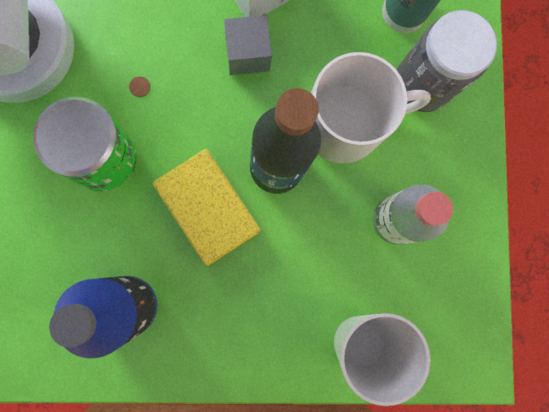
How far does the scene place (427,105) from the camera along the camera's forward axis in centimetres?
60.4

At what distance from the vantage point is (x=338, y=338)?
0.550 metres

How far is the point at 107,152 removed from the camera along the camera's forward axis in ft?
1.643

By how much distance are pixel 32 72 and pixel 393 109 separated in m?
0.379

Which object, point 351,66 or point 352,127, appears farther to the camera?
point 352,127

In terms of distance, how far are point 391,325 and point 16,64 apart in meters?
0.443

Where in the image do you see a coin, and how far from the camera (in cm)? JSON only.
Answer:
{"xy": [140, 87], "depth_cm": 61.7}

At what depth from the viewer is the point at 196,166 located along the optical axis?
22.95 inches

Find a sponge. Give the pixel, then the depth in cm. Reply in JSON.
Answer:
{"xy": [206, 207], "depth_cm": 57.9}

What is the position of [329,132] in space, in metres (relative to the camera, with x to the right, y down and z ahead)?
(0.052, -0.069, 0.528)

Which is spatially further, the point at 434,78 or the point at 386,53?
the point at 386,53

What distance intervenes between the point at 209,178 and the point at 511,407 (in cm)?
115.2

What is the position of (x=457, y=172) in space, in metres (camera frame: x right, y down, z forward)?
(0.207, -0.038, 0.630)

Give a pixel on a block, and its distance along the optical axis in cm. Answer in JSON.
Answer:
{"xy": [247, 45], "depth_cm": 58.4}

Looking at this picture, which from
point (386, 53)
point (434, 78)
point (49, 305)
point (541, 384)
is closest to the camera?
point (434, 78)

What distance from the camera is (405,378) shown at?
20.51 inches

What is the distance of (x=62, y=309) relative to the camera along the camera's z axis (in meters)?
0.396

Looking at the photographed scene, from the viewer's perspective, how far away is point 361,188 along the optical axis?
622mm

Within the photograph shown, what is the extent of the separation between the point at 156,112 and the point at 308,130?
27.0 cm

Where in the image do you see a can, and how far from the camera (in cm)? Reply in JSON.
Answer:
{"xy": [84, 144], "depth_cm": 49.9}

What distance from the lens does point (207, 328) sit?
1.954 feet
